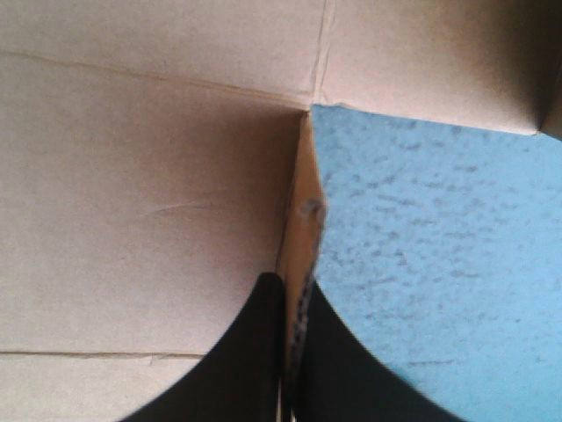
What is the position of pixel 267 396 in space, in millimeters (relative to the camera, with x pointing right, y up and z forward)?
(-2, -31, 66)

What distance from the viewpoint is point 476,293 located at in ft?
0.653

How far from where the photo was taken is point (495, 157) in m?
0.176

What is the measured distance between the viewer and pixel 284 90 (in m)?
0.145

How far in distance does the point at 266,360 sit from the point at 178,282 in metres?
0.091

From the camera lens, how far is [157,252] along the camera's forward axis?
15.5 centimetres

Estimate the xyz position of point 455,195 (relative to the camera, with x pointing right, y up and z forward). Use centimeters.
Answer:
(7.1, -0.2, 17.7)

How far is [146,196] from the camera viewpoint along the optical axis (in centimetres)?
14.7

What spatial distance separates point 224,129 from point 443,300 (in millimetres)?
126

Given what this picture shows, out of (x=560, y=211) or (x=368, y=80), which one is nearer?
(x=368, y=80)

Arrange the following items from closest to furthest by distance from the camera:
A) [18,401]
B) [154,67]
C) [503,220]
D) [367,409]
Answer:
[367,409] < [154,67] < [18,401] < [503,220]

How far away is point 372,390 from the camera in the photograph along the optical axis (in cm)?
6.7

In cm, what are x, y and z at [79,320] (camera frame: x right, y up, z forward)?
(-7.1, -4.6, 15.5)

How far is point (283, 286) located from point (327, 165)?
2.37 inches

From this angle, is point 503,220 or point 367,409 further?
point 503,220

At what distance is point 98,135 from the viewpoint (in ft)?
0.449

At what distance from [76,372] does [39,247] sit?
2.05 inches

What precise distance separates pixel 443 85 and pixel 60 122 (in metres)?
0.130

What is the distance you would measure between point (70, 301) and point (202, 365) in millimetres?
97

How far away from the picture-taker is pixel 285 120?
5.86 inches

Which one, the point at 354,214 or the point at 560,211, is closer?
the point at 354,214

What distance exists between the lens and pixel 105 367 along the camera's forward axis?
16.4 cm

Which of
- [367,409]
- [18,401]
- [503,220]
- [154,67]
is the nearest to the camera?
[367,409]
